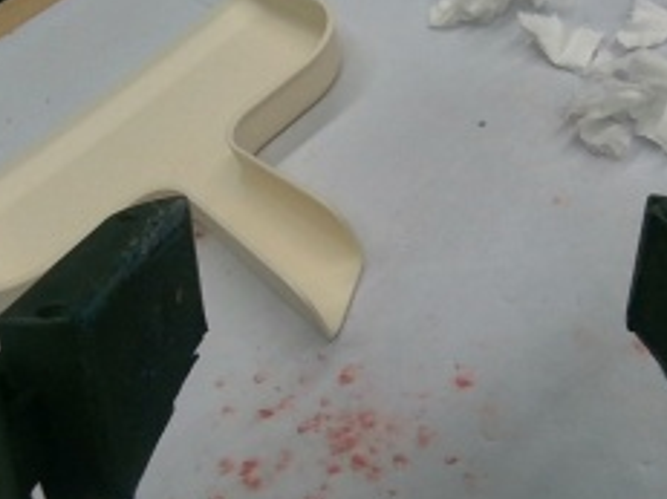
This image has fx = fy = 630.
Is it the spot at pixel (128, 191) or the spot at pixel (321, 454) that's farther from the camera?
spot at pixel (128, 191)

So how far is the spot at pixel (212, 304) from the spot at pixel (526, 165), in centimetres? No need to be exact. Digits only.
11

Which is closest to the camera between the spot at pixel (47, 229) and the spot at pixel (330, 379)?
spot at pixel (330, 379)

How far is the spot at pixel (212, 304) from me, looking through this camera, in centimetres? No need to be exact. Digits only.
21

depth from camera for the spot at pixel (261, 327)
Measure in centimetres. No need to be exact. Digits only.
19

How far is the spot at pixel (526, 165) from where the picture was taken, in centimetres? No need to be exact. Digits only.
20

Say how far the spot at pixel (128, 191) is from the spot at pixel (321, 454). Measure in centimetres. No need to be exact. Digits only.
14

